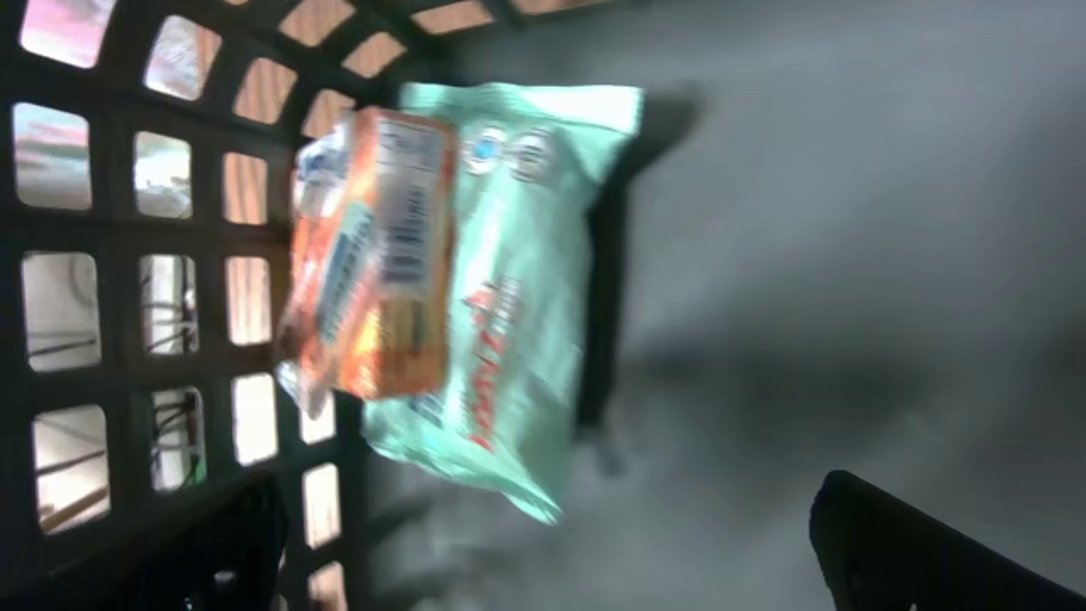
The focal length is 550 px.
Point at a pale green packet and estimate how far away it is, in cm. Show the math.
Position in the image: (484, 431)
Edge pixels: (445, 476), (525, 87)
Size in pixels = √((525 - 445)² + (476 - 87)²) = 397 px
Physical size ≈ 11.1 cm
Depth = focal length · physical size / size in pixels = 550 · 11.1 / 397 = 15.4 cm
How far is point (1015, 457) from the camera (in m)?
0.138
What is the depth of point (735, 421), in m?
0.163
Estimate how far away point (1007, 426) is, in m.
0.139
